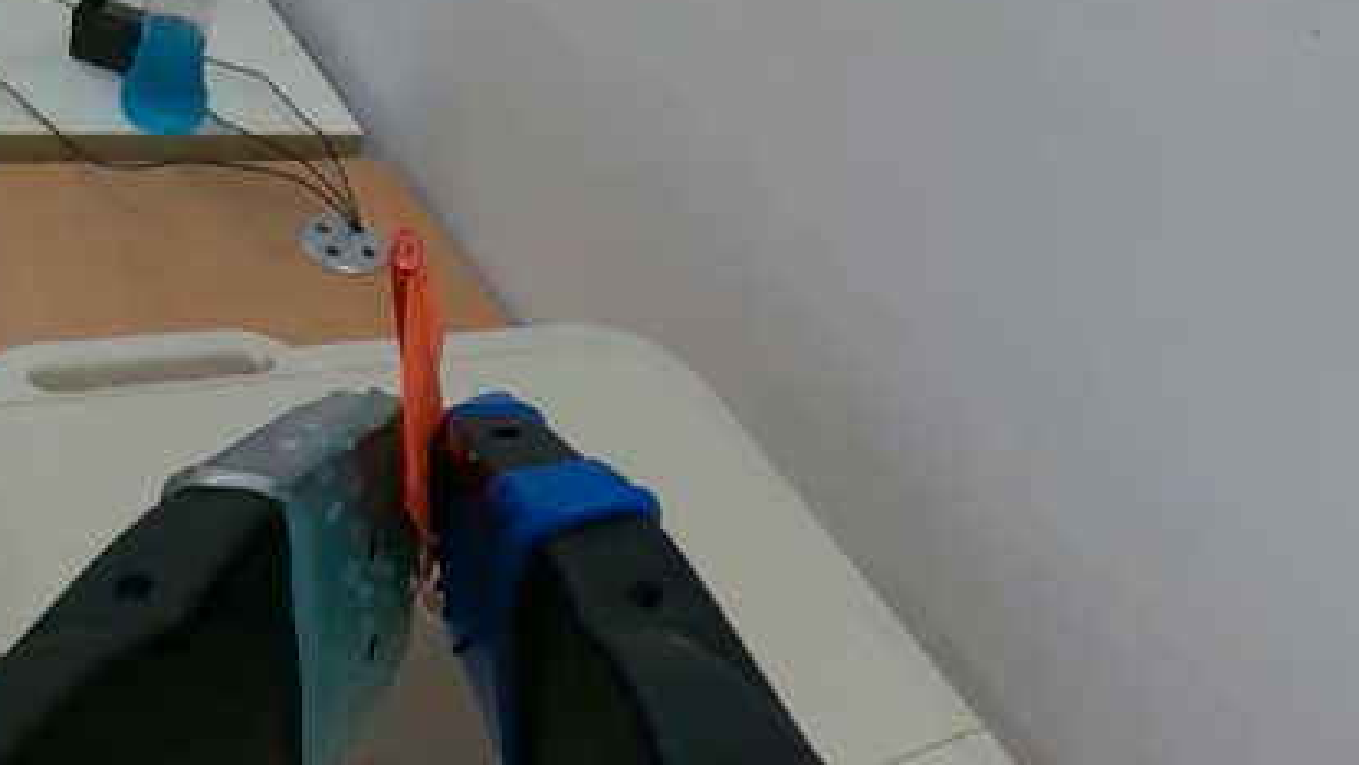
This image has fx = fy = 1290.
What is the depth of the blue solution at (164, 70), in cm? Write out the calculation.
True size ≈ 8.8 cm
Opposite edges: (164, 18), (164, 132)
Size in pixels = 132 − 18 = 114 px
Distance from the camera = focal length × true size ÷ size in pixels = 1290 × 8.8 ÷ 114 = 99.6 cm
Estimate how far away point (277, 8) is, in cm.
125.6
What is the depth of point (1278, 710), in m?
0.571
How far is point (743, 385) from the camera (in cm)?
81.8
